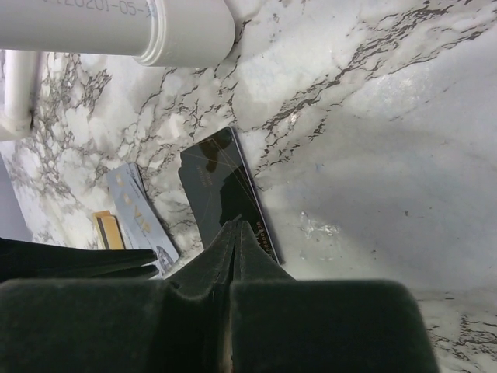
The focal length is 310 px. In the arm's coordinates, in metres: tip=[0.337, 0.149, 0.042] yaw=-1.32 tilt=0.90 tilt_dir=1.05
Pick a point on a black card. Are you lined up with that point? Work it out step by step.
Black card: pixel (214, 178)
Going straight down, the gripper lands at: (272, 212)
Gap right in the picture ≈ -0.041 m
Gap up in the picture ≈ 0.014 m
Picture right, in the arm's axes = (cos(yaw), sin(yaw)) = (cos(-1.32), sin(-1.32)) = (0.248, -0.969)
Picture up, in the arm's axes = (-sin(yaw), cos(yaw)) = (0.969, 0.248)
Move = gap right * picture right + gap up * picture up = -0.041 * (0.248, -0.969) + 0.014 * (0.969, 0.248) = (0.003, 0.043) m
Target = tip + move = (0.337, 0.149) + (0.003, 0.043) = (0.340, 0.192) m
Distance to move = sqrt(0.003^2 + 0.043^2) = 0.043 m
Lined up (within 0.02 m)? 0.043 >= 0.02, so no
